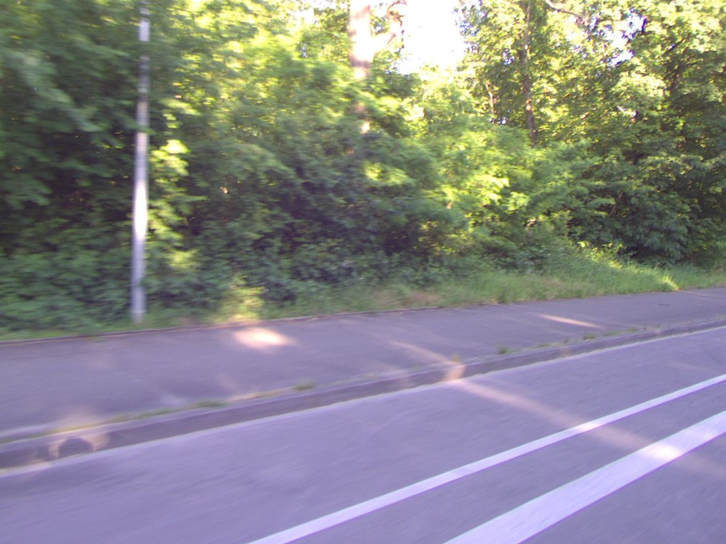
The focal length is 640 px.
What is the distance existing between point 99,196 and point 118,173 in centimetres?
52

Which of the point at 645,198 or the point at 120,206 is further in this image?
the point at 645,198

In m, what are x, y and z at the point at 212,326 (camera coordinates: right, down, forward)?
(-2.24, 0.78, 9.32)

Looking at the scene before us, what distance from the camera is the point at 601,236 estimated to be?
2678 centimetres

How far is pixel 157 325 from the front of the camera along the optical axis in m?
8.88

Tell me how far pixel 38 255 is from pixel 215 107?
4.01 metres

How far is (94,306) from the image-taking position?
9074 millimetres

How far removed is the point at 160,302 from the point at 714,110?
78.1 ft

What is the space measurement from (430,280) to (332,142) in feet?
13.5

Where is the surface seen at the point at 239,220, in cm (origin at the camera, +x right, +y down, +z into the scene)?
(-237, -95, 1199)

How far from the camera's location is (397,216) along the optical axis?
14026 millimetres

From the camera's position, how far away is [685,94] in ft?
89.4

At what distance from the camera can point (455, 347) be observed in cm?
907

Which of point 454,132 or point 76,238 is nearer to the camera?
point 76,238

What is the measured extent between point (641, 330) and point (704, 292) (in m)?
10.0

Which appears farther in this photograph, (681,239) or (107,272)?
(681,239)

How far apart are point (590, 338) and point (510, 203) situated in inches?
303

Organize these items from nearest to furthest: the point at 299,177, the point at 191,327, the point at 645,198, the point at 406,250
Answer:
the point at 191,327 < the point at 299,177 < the point at 406,250 < the point at 645,198

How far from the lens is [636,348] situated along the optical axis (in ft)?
34.7

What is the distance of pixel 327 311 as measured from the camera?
11366 mm

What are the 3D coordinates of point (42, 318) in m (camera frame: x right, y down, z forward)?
(-4.25, 0.60, 8.03)

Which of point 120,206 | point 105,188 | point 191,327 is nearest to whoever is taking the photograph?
point 191,327

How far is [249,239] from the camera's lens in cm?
1209
